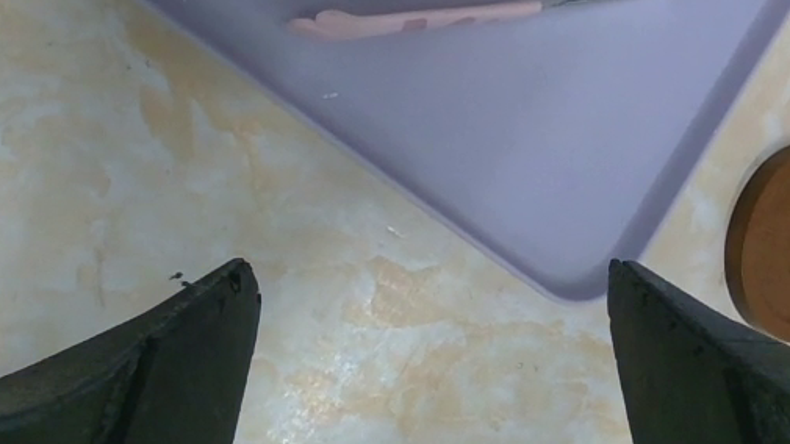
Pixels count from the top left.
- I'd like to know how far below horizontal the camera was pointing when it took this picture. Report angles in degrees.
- 67 deg.
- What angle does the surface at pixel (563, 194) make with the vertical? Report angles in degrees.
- 88 deg.
